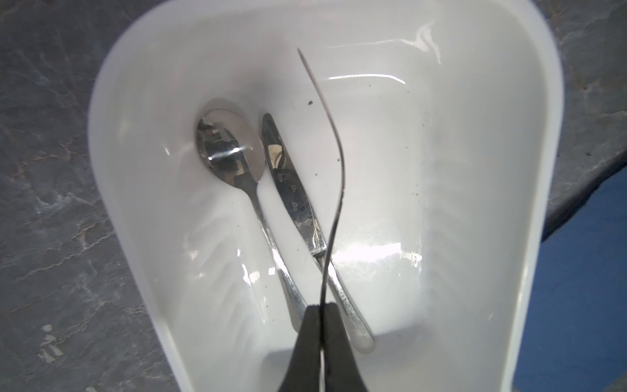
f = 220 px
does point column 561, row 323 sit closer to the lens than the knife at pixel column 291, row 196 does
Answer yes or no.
No.
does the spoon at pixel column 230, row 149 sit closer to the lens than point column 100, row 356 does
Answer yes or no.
Yes.
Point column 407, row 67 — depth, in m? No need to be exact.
0.13 m.
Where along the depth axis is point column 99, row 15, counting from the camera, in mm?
116 mm.
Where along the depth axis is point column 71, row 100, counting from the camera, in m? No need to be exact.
0.13 m.
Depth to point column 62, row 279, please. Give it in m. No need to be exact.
0.16 m.
